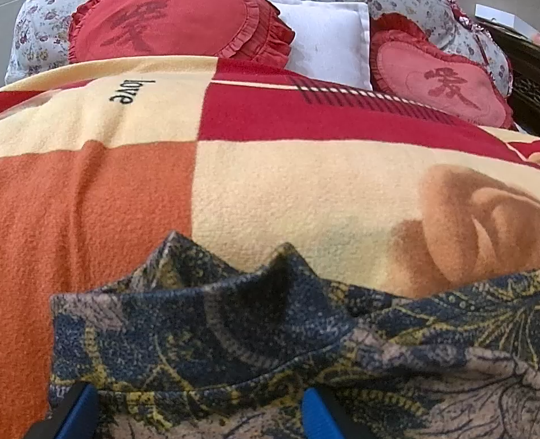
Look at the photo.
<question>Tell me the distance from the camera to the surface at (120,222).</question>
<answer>Somewhere near 0.133 m.</answer>
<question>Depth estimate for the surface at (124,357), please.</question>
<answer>The depth is 0.096 m.</answer>
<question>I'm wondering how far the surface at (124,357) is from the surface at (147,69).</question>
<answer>It's about 0.313 m.</answer>
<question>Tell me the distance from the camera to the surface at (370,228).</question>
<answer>It's about 0.146 m away.</answer>
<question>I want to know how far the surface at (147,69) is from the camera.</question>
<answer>Roughly 0.324 m from the viewpoint.</answer>
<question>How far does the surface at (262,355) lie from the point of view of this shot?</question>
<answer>0.100 m.</answer>
